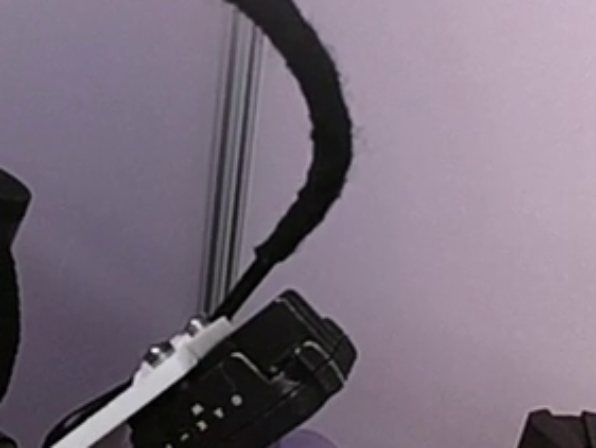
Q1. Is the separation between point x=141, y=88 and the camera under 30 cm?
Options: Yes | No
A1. No

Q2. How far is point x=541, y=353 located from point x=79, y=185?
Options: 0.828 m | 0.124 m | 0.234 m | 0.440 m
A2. 0.440 m

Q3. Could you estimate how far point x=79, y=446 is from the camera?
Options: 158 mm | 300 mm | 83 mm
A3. 158 mm

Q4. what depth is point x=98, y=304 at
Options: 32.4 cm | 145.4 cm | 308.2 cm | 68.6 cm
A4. 68.6 cm

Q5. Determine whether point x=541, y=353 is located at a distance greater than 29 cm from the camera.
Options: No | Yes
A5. Yes

